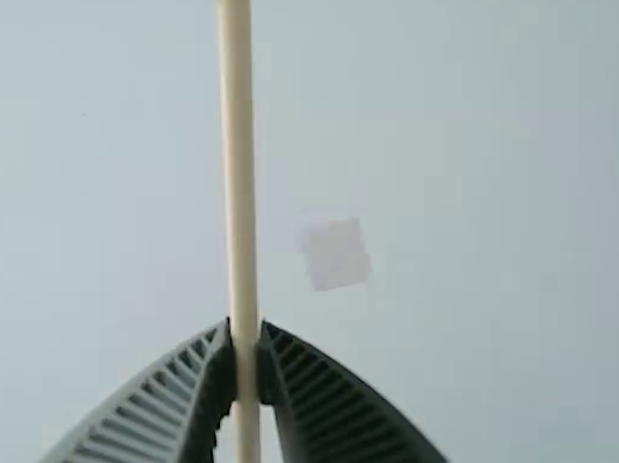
Please report the distance between the lens and point (35, 122). 40.7cm
Estimate the camera's range to point (75, 371). 43.6cm
what depth is point (61, 319) at 42.9cm
From the camera's point of view, is point (127, 298) more than 30cm away? Answer yes or no. yes
camera to point (508, 277) distance pls 45.2cm
At what distance from the camera does point (448, 244) appear? 44.5cm
